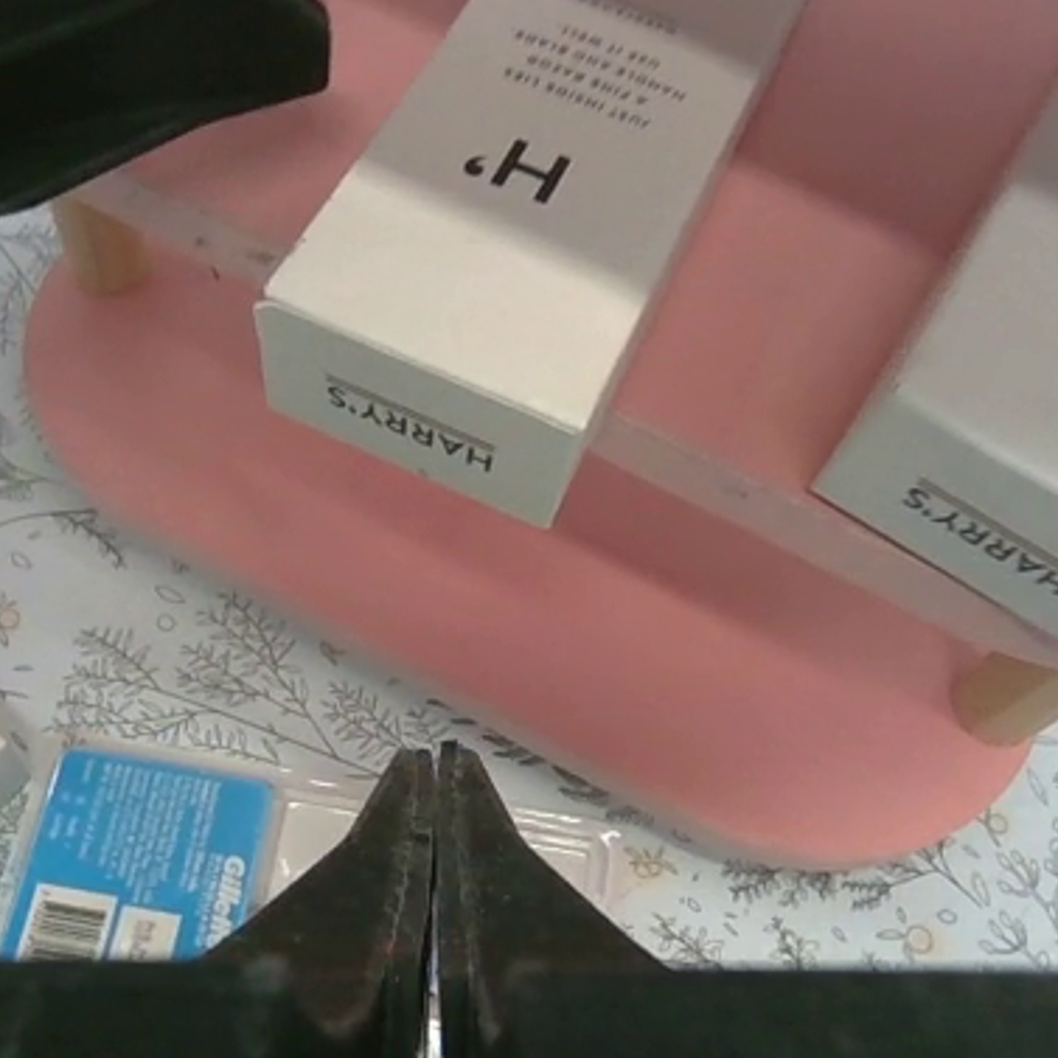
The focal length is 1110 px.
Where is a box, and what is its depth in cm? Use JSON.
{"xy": [456, 312], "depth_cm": 17.5}
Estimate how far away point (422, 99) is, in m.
0.193
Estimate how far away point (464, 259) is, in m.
0.179
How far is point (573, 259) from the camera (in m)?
0.181
